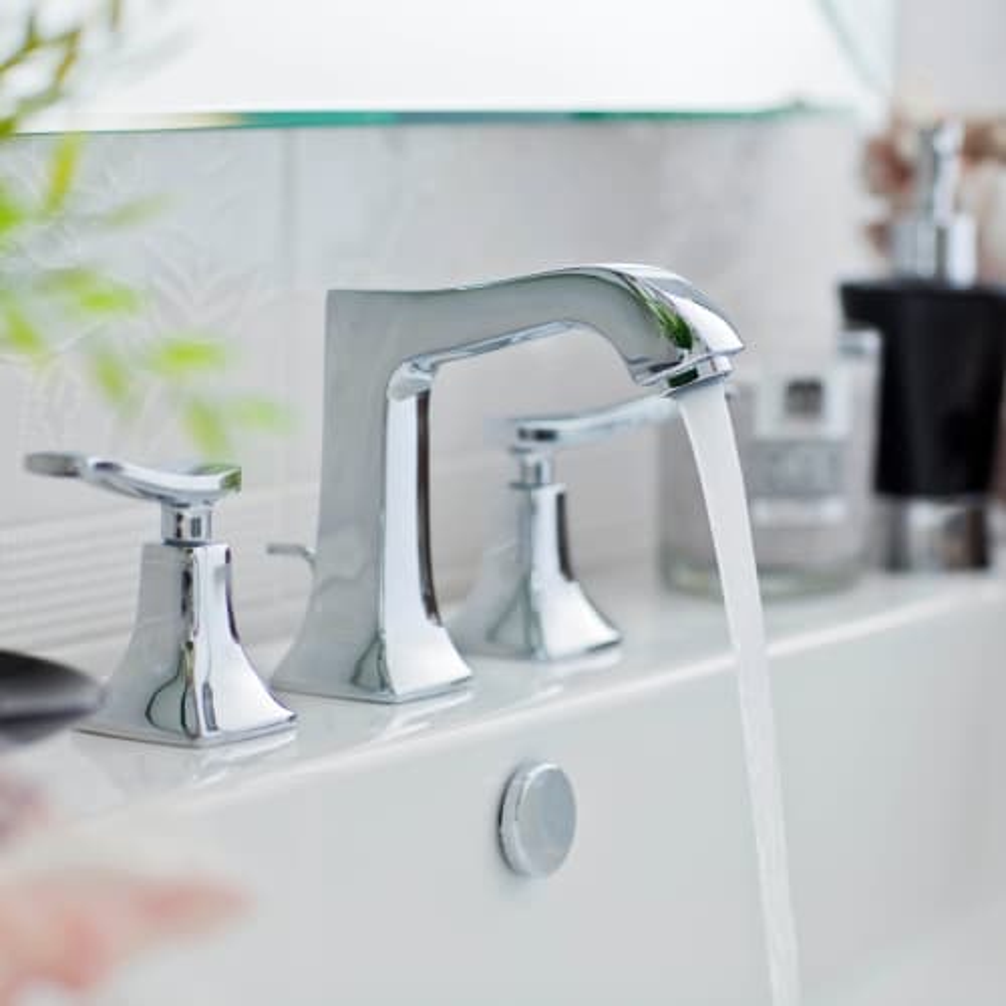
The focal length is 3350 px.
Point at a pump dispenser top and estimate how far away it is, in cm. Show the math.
Pixel: (936, 214)
Opposite edges: (934, 280), (940, 123)
Size in the image = √((940 − 934)² + (280 − 123)²) = 157 px
Physical size ≈ 6.8 cm
Depth = focal length × physical size / size in the image = 3350 × 6.8 / 157 = 145.1 cm
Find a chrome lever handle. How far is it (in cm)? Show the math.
Pixel: (151, 485)
Opposite edges: (27, 457), (236, 491)
Size in the image = √((236 − 27)² + (491 − 457)²) = 212 px
Physical size ≈ 6.8 cm
Depth = focal length × physical size / size in the image = 3350 × 6.8 / 212 = 107.5 cm
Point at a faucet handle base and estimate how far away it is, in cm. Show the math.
Pixel: (188, 660)
Opposite edges: (182, 548), (192, 745)
Size in the image = √((192 − 182)² + (745 − 548)²) = 197 px
Physical size ≈ 6.4 cm
Depth = focal length × physical size / size in the image = 3350 × 6.4 / 197 = 108.8 cm
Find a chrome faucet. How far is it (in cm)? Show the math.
Pixel: (391, 451)
Opposite edges: (274, 685), (596, 266)
Size in the image = √((596 − 274)² + (685 − 266)²) = 528 px
Physical size ≈ 18.1 cm
Depth = focal length × physical size / size in the image = 3350 × 18.1 / 528 = 114.8 cm
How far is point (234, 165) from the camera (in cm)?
121.2
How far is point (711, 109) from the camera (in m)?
1.45
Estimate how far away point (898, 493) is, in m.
1.46
